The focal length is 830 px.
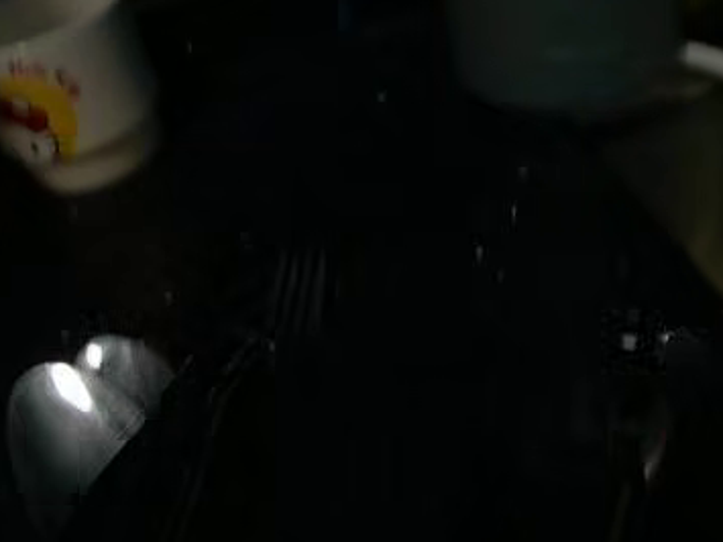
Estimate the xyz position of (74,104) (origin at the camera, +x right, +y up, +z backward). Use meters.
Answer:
(-0.134, 0.078, -0.391)

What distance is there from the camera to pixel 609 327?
28.6 cm

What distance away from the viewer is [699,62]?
0.408m

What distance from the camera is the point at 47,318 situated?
0.352 m

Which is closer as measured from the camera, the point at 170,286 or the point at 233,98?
the point at 170,286

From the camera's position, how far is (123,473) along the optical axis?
3.18 inches

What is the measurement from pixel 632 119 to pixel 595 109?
0.068ft

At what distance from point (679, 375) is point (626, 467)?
0.079 feet

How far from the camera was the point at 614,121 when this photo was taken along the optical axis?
1.341 ft

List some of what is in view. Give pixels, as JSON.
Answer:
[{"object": "spoon", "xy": [62, 408]}]

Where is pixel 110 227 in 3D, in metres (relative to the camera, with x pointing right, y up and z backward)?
(-0.115, 0.021, -0.389)

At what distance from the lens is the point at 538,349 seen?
0.943 ft

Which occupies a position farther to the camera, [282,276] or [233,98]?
[233,98]

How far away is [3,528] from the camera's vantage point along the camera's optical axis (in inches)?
11.04

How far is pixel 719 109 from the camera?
1.349ft

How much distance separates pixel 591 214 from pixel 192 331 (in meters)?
0.166

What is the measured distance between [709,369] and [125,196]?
0.356 m
